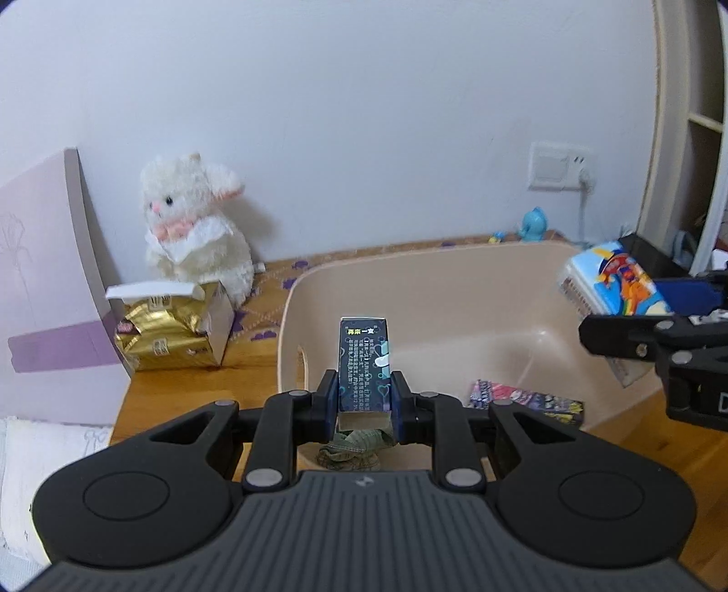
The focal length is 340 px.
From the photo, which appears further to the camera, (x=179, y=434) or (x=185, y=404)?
(x=185, y=404)

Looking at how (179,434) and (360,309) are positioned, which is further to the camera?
(360,309)

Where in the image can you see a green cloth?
(355, 449)

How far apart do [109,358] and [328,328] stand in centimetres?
45.8

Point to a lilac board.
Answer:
(41, 283)

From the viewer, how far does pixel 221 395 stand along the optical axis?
33.5cm

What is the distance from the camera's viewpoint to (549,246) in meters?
0.321

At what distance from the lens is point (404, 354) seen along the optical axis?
362 mm

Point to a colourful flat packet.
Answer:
[523,396]

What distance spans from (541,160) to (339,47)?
40.8 centimetres

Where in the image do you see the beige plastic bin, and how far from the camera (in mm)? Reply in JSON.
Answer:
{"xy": [455, 283], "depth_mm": 333}

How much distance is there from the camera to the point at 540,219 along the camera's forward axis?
524 millimetres

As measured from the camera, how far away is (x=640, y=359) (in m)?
0.098

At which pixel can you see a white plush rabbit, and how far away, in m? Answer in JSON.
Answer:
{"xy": [196, 228], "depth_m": 0.391}

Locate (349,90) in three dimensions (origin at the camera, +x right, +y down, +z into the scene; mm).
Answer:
(-27, -304, 435)

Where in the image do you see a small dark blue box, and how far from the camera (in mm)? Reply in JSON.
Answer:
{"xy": [364, 360], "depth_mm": 145}

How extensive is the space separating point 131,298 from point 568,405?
0.495 metres

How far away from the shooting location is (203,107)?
0.404 metres

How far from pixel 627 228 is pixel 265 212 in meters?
0.846

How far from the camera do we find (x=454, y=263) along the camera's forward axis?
0.322 meters

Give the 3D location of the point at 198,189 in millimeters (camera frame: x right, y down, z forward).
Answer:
(-219, -139, 387)

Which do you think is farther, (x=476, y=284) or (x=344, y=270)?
(x=476, y=284)

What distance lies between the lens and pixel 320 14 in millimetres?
358
